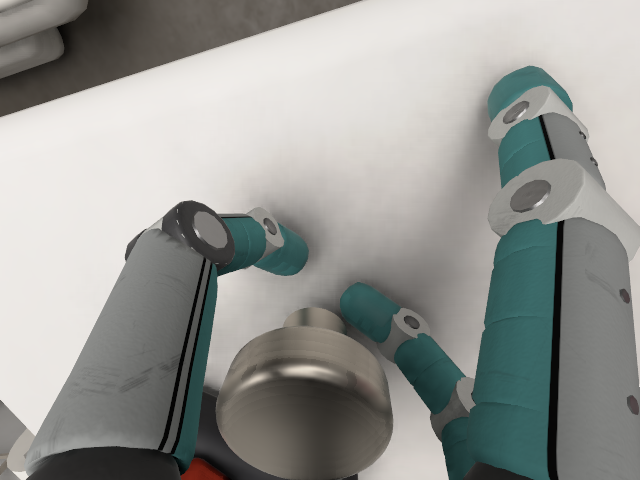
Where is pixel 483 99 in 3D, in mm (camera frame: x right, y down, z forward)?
(55, -48, 105)

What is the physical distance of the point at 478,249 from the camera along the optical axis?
129mm

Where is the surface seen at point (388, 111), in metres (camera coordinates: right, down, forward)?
(0.024, -0.045, 0.109)

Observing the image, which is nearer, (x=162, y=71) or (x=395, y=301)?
(x=162, y=71)

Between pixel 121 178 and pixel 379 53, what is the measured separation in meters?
0.109

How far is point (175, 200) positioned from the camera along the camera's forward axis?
0.423 ft

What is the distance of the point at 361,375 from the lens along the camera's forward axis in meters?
0.075

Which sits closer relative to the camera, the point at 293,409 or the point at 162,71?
the point at 293,409

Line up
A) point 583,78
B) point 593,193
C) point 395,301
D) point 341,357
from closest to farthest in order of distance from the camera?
point 593,193 → point 341,357 → point 583,78 → point 395,301

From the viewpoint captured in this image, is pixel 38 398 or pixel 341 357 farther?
pixel 38 398

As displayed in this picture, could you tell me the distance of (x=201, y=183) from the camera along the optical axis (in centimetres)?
12.5

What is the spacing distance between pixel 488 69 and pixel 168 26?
106.6 centimetres

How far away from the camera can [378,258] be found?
0.134 metres

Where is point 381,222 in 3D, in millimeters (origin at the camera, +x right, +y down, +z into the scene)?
(25, -7, 127)

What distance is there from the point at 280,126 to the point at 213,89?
0.027 metres

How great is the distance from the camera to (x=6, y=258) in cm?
14.8

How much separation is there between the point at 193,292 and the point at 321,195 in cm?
7.5

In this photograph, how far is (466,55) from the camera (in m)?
0.100

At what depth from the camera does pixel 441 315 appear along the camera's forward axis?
5.68 inches

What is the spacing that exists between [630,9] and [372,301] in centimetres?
12.2

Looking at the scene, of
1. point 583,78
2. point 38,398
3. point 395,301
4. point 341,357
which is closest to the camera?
point 341,357

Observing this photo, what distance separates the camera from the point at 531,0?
0.094 m

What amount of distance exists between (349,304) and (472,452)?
8.6 centimetres
